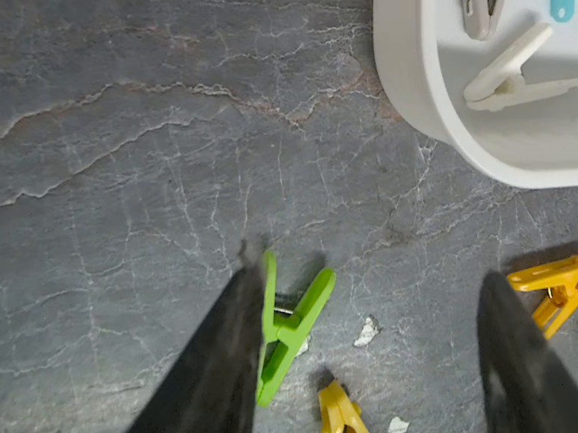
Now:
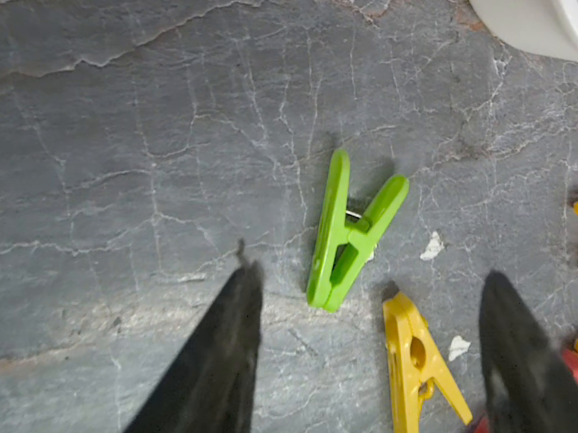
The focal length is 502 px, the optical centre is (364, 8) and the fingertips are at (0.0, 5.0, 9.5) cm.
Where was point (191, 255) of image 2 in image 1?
[128, 364]
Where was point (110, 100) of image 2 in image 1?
[49, 227]
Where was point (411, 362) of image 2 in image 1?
out of view
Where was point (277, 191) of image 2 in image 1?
[210, 295]
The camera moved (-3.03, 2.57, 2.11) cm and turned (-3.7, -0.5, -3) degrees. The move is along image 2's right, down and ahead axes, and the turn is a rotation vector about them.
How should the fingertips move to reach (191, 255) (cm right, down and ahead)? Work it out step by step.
Same point in image 1: (128, 364)
Lens distortion: small
Without the rotation = (128, 364) rotated by (3.7, 0.5, 3) degrees = (126, 304)
Disparity in x = 126 - 191 = -65 px
Pixels from centre = 126 - 364 = -238 px
Depth = (focal length × move right - pixels from centre × move ahead) / disparity = (502 × (-3.03) - (-238) × 2.11) / (-65) = (-1521.06 - (-502.18)) / (-65) = -1018.88 / (-65) = 15.7 cm
Right of the camera ≈ -5.4 cm
Down from the camera ≈ 7.3 cm
Offset = (right, down, depth) - fingertips = (-5.4, 7.3, 15.7) - (0.0, 5.0, 9.5) = (-5.4, 2.3, 6.2) cm
Would closing now pinch that exact spot? no
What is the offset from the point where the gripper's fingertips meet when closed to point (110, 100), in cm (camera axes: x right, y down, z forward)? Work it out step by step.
Same point in image 1: (49, 227)
Lens distortion: small, but non-square pixels can throw off triangulation
Estimated depth ≈ 14.8 cm
Right of the camera = (x - centre x) × depth / focal length = (110 - 364) × 14.8 / 502 = -7.5 cm
Down from the camera = (y - centre y) × depth / focal length = (100 - 8) × 14.8 / 502 = 2.7 cm
Offset = (right, down, depth) - fingertips = (-7.5, 2.7, 14.8) - (0.0, 5.0, 9.5) = (-7.5, -2.3, 5.3) cm
Would closing now pinch that exact spot? no
